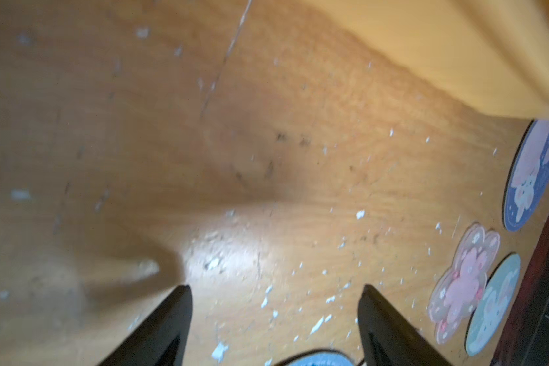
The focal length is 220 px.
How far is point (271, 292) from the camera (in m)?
0.131
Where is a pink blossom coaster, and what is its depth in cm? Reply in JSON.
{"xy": [458, 293], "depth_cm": 27.9}
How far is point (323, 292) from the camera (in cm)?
15.5
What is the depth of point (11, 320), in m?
0.077
